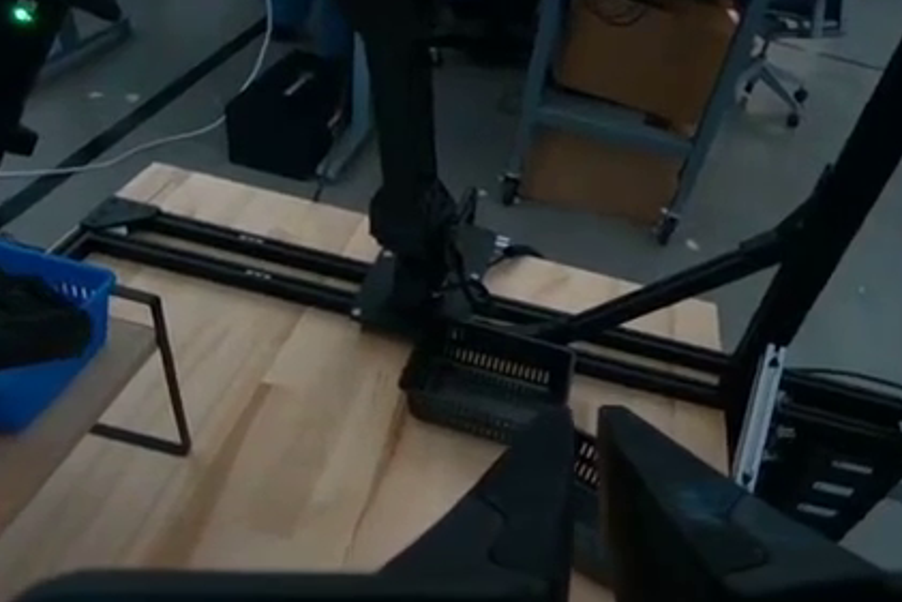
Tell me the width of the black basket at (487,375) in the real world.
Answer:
I'd estimate 166 mm.
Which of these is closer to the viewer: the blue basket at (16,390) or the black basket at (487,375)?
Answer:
the blue basket
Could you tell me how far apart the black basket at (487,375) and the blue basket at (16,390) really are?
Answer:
They're about 421 mm apart.
